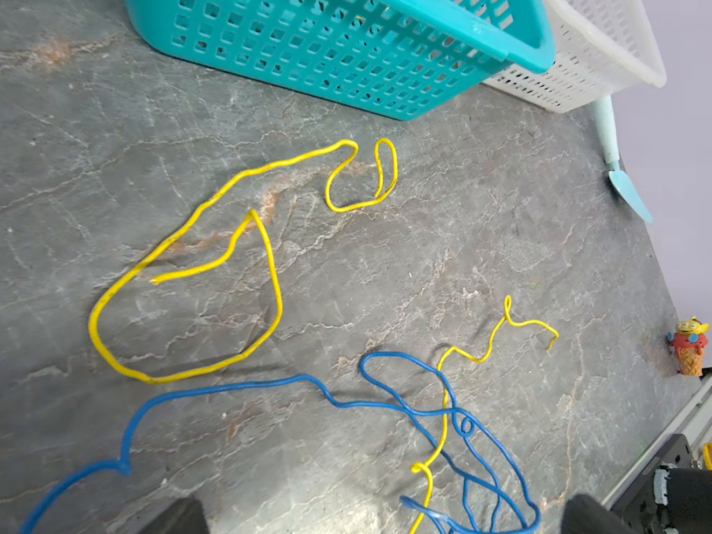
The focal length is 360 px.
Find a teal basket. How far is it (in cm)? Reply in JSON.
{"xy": [386, 54], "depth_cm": 20.8}
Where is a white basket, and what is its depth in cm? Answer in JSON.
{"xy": [608, 56], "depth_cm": 31.8}
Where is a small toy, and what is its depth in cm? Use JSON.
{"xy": [688, 339], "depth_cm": 47.3}
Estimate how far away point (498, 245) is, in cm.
33.1
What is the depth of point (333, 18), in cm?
17.9
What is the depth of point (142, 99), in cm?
18.9
